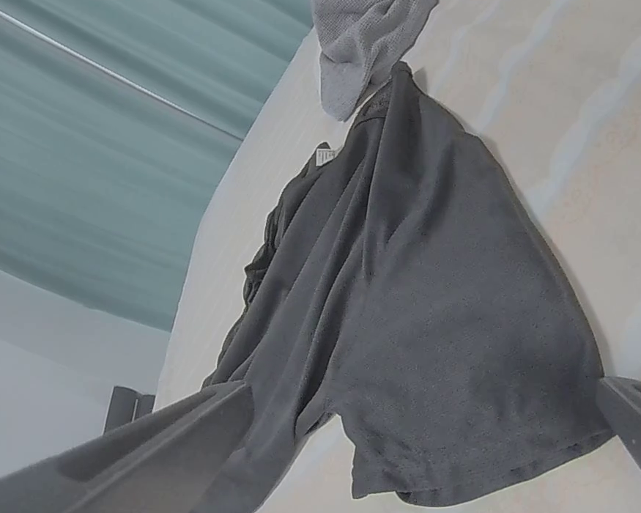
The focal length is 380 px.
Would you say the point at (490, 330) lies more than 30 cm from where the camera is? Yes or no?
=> no
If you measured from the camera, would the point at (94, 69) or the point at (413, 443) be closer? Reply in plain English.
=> That's the point at (413, 443).
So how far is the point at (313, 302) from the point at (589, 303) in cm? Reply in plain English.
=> roughly 19.2 cm
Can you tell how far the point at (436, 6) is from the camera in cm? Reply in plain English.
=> It's 31.2 cm away.
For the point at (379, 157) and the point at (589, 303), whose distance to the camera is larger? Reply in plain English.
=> I think the point at (379, 157).
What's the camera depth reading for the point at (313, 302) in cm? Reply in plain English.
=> I'd estimate 27.8 cm.
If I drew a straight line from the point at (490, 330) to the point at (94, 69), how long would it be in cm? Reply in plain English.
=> About 191.2 cm, straight-line.
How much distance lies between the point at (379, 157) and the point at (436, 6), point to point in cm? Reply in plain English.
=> I get 20.5 cm.
